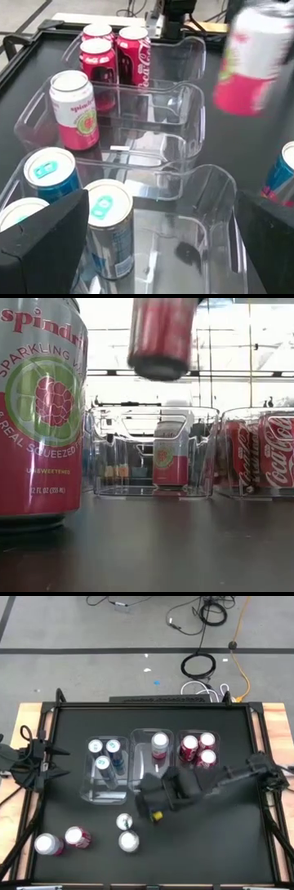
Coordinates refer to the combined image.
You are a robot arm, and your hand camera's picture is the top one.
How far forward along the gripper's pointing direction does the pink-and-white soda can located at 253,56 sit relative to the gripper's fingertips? 0.145 m
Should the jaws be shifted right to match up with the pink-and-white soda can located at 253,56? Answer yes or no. Yes
